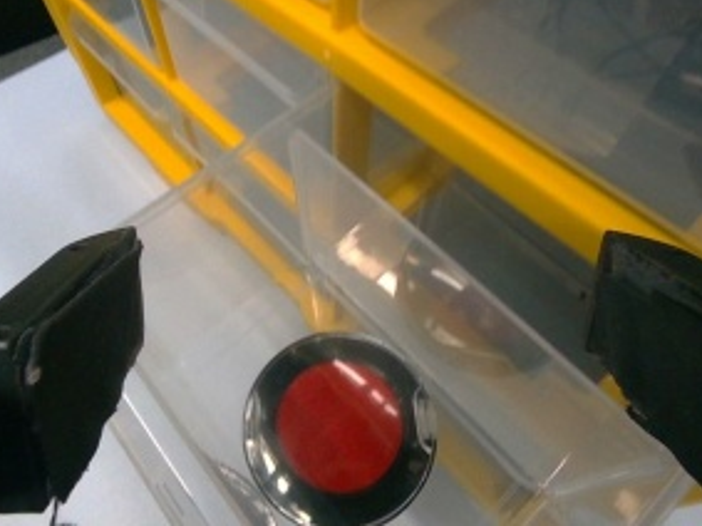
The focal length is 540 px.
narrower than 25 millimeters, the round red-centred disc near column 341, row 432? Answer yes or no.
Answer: No.
